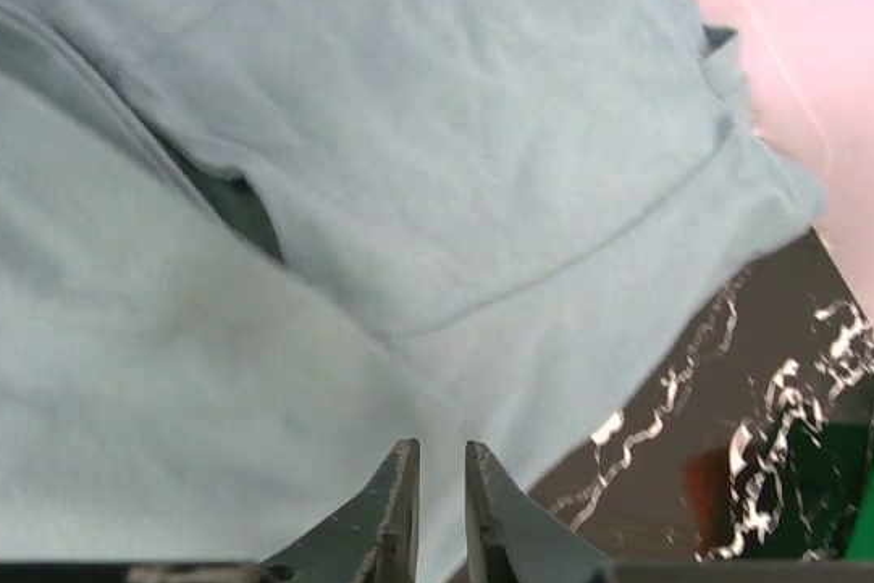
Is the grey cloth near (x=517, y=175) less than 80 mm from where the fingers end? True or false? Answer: false
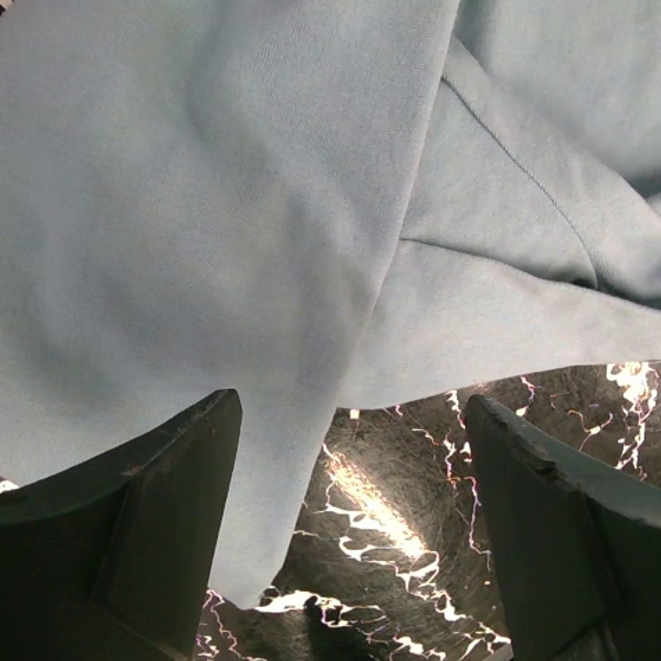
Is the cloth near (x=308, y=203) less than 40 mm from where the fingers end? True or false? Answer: false
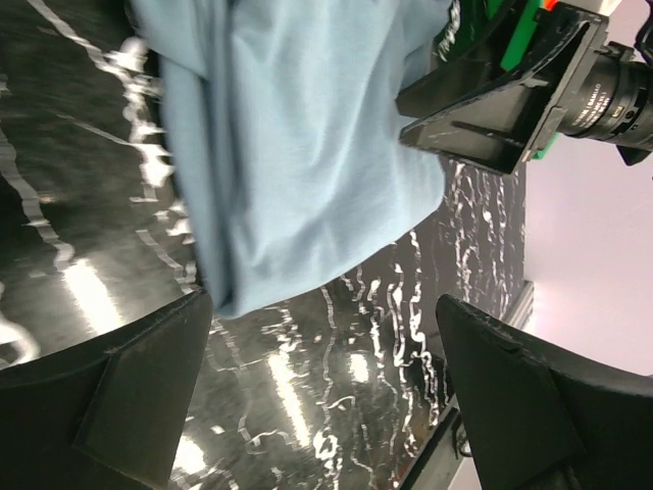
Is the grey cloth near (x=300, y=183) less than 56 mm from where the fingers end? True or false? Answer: false
